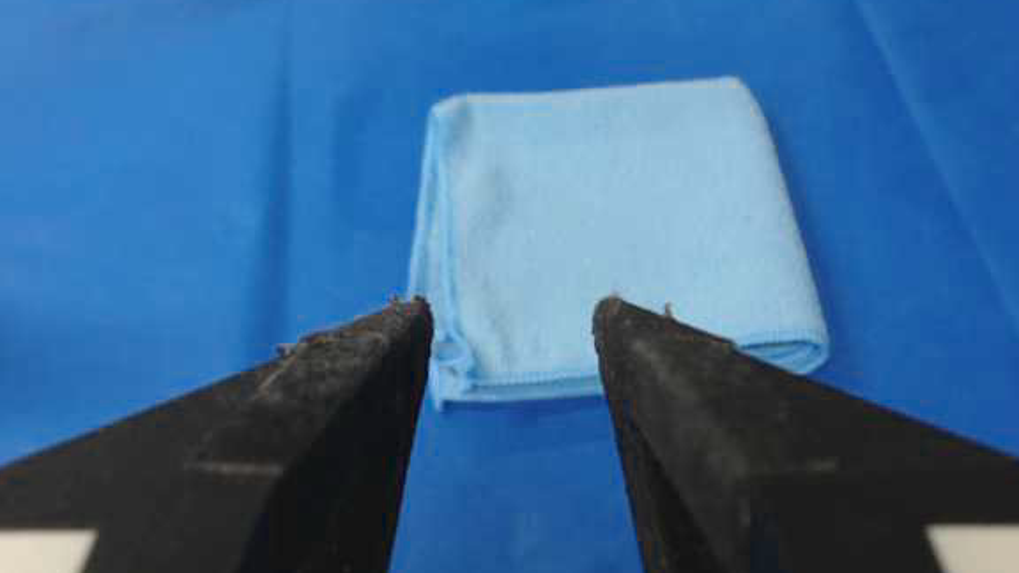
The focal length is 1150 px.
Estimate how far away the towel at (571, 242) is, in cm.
44.9
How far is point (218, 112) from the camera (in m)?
0.532
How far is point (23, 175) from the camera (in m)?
0.510
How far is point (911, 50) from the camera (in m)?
0.534
